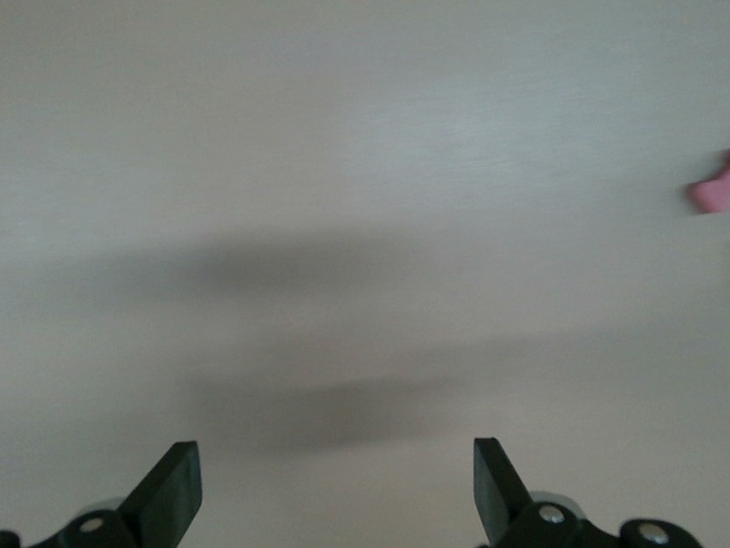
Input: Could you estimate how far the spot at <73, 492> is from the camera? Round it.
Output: 25 centimeters
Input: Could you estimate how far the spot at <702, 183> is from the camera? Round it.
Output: 22 centimeters
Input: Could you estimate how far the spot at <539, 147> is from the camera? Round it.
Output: 22 centimeters
